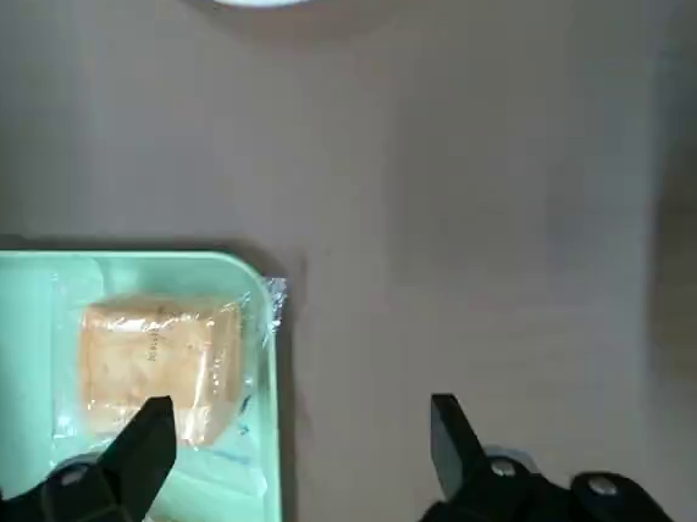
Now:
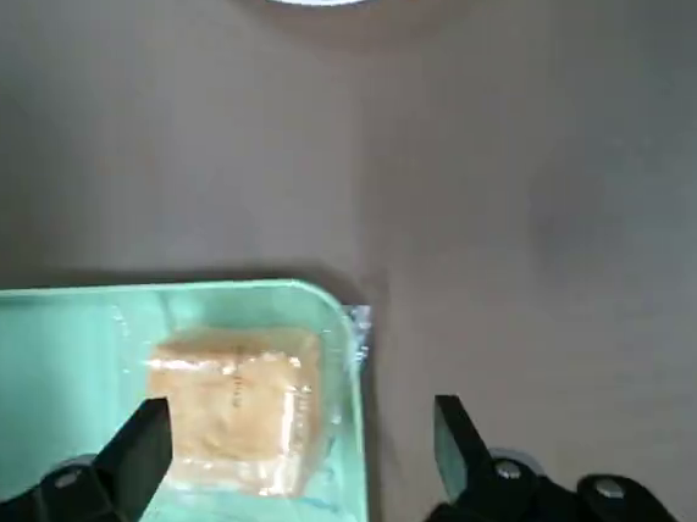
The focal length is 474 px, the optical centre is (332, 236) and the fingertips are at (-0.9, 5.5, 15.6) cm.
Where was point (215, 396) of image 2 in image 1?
[136, 350]
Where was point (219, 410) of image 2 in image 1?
[139, 363]
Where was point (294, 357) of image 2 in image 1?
[210, 318]
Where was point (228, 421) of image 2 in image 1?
[147, 373]
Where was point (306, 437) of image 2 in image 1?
[222, 394]
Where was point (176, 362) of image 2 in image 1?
[104, 320]
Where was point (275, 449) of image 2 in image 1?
[187, 400]
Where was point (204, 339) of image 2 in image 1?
[132, 301]
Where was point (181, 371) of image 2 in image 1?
[108, 328]
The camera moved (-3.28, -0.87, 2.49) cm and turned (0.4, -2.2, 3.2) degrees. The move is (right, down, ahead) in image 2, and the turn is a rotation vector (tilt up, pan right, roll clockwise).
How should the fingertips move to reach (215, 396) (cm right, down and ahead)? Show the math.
In image 1: (136, 350)
Lens distortion: small
Corrected for the turn = (136, 350) rotated by (-0.4, 2.2, -3.2) degrees = (163, 362)
Parallax in x = 163 − 215 = -52 px
Pixels from centre = 163 − 332 = -169 px
Depth = (focal length × move right − pixels from centre × move ahead) ÷ parallax = (474 × (-3.28) − (-169) × 2.49) ÷ (-52) = (-1554.72 − (-420.81)) ÷ (-52) = -1133.91 ÷ (-52) = 21.8 cm
Right of the camera = (x − centre x) × depth ÷ focal length = (215 − 332) × 21.8 ÷ 474 = -5.4 cm
Down from the camera = (y − centre y) × depth ÷ focal length = (396 − 236) × 21.8 ÷ 474 = 7.4 cm
From the fingertips = (right, down, depth) − fingertips = (-5.4, 7.4, 21.8) − (-0.9, 5.5, 15.6) = (-4.5, 1.9, 6.2) cm
Would closing now pinch that exact spot? no
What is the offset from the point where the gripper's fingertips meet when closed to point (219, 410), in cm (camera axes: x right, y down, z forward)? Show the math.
In image 1: (139, 363)
Lens distortion: small
Corrected for the turn = (139, 363) rotated by (-0.4, 2.2, -3.2) degrees = (167, 375)
Parallax in x = 167 − 219 = -52 px
Pixels from centre = 167 − 332 = -165 px
Depth = (focal length × move right − pixels from centre × move ahead) ÷ parallax = (474 × (-3.28) − (-165) × 2.49) ÷ (-52) = (-1554.72 − (-410.85)) ÷ (-52) = -1143.87 ÷ (-52) = 22.0 cm
Right of the camera = (x − centre x) × depth ÷ focal length = (219 − 332) × 22.0 ÷ 474 = -5.2 cm
Down from the camera = (y − centre y) × depth ÷ focal length = (410 − 236) × 22.0 ÷ 474 = 8.1 cm
From the fingertips = (right, down, depth) − fingertips = (-5.2, 8.1, 22.0) − (-0.9, 5.5, 15.6) = (-4.3, 2.6, 6.4) cm
Would closing now pinch that exact spot? no
